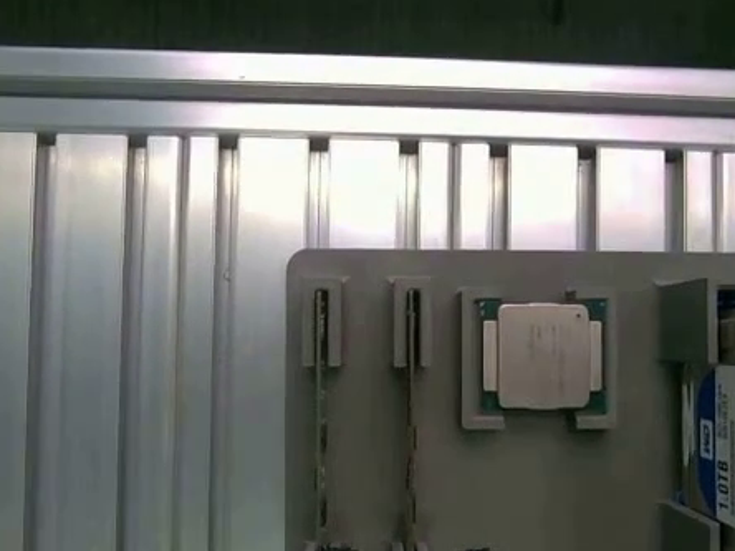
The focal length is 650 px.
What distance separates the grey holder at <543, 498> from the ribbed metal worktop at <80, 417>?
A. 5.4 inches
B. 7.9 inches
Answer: B. 7.9 inches
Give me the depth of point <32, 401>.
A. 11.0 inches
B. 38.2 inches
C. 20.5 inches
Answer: A. 11.0 inches
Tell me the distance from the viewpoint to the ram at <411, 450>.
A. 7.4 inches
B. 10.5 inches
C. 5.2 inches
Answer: B. 10.5 inches
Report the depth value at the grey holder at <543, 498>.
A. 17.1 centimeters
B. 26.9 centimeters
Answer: B. 26.9 centimeters
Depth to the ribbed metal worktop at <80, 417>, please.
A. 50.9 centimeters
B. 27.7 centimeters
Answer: B. 27.7 centimeters
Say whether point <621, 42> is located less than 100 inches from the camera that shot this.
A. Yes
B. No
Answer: A. Yes
